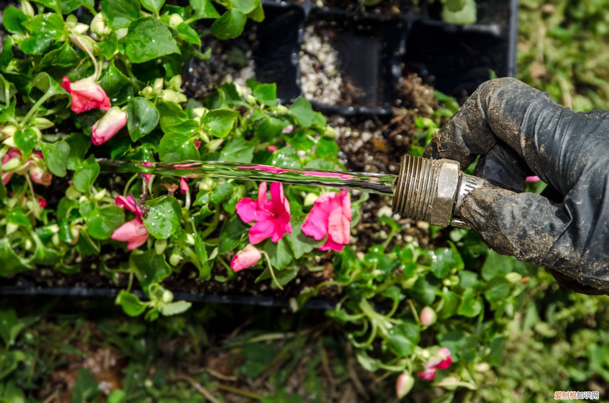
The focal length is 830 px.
**Question:** For my lab report, what is the width of the threaded hose coupling at (x=432, y=190)? A rough figure will do.
**Answer:** 3 cm.

**Question:** The pink flower at (x=330, y=220) — how wide is it in reality? A rough figure will do.
**Answer:** 3 cm.

**Question:** Is the green leaf at (x=148, y=40) more than 5 cm wide, edge to edge? Answer yes or no.
**Answer:** No.

